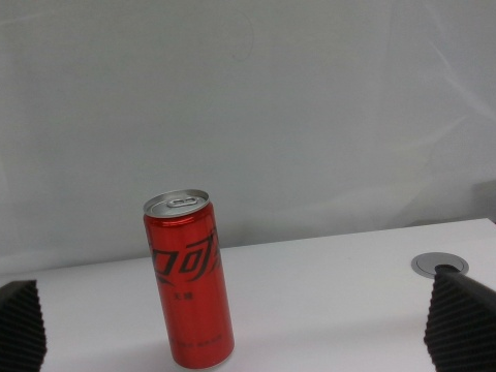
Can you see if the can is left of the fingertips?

yes

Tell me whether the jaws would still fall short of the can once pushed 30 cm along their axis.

no

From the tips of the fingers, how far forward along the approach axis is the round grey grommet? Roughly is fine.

34 cm

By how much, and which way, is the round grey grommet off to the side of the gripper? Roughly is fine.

22 cm right

